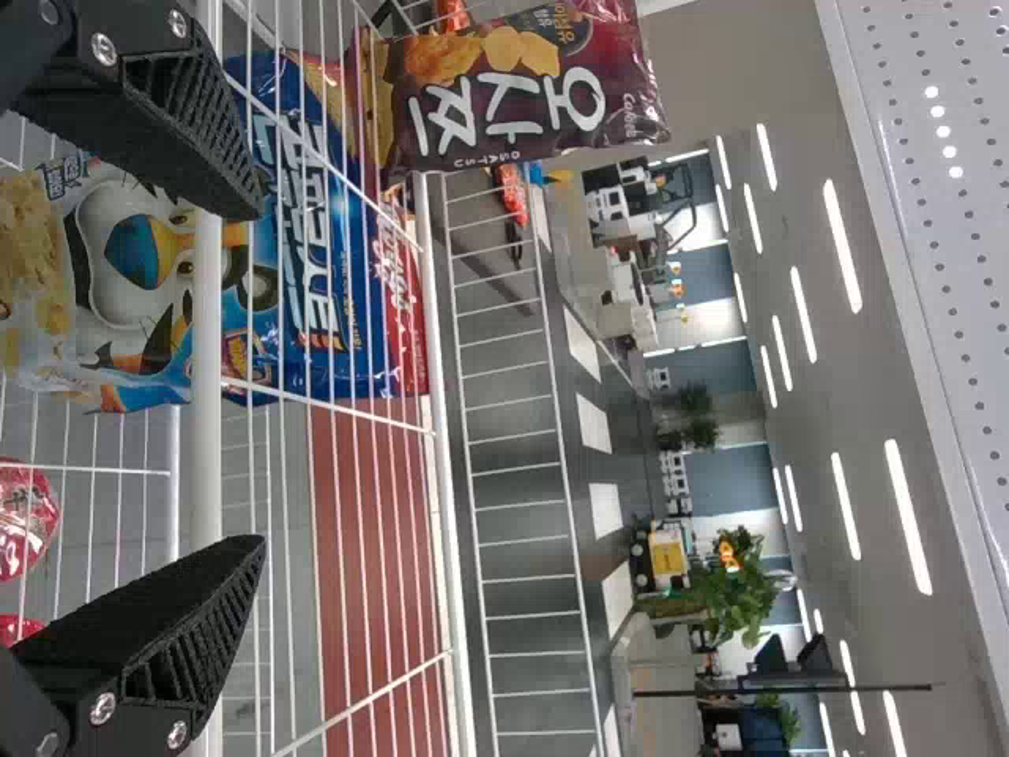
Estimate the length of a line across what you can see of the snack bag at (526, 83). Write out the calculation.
Physical span ≈ 22.5 cm
Opposite edges: (369, 104), (649, 67)
Span in pixels = √((649 − 369)² + (104 − 67)²) = 282 px
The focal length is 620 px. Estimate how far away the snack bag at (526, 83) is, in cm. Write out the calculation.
Depth = focal length × physical span ÷ span in pixels = 620 × 22.5 ÷ 282 = 49.5 cm
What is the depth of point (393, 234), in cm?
50.6
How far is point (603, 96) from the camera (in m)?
0.478
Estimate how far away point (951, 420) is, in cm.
38.7
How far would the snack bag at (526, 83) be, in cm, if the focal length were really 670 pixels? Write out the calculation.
Depth = focal length × physical span ÷ span in pixels = 670 × 22.5 ÷ 282 = 53.5 cm
